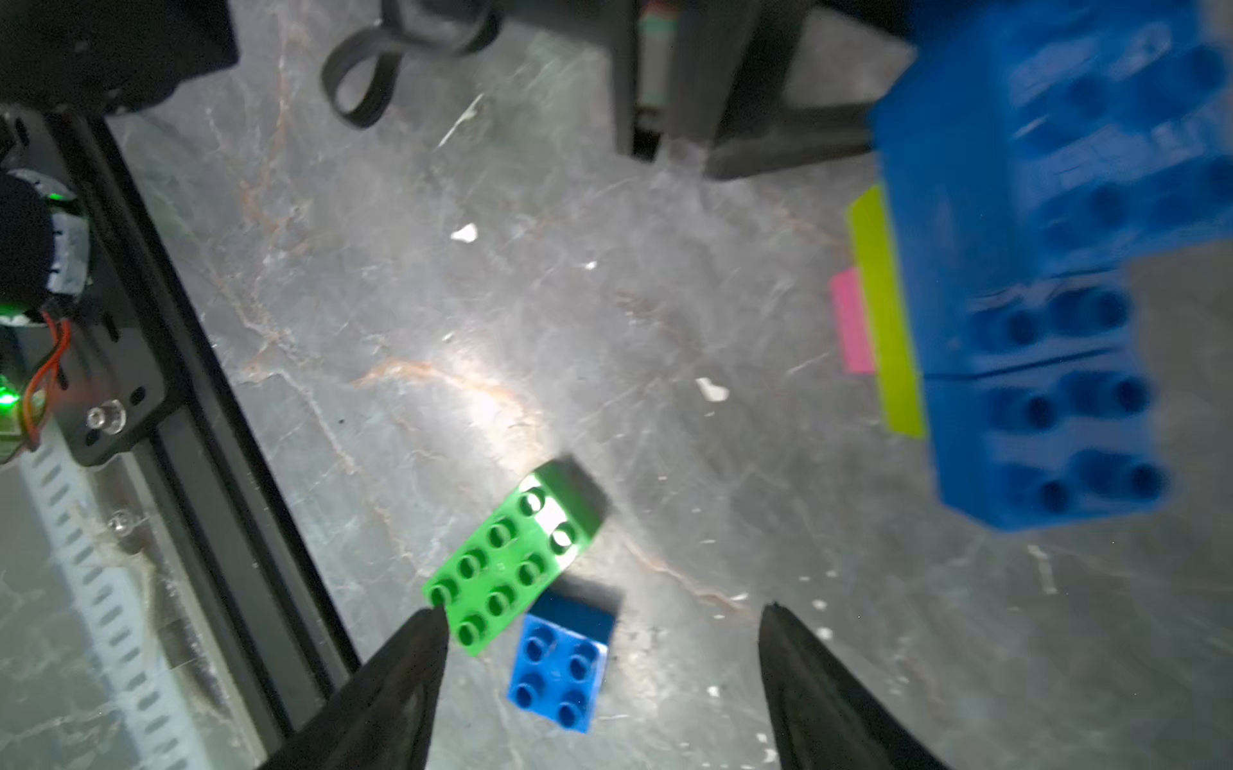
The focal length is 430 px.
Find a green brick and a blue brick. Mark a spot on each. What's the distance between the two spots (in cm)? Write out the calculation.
Green brick: pixel (537, 533), depth ≈ 15.4 cm
Blue brick: pixel (567, 629), depth ≈ 15.3 cm
Gap in the image plane ≈ 3.3 cm
Depth gap = 15.4 − 15.3 = 0.1 cm
Total distance = √(gap in the image plane² + depth gap²) = √(3.3² + 0.1²) = 3.3 cm
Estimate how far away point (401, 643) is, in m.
0.081
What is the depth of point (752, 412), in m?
0.157
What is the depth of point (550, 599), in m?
0.167
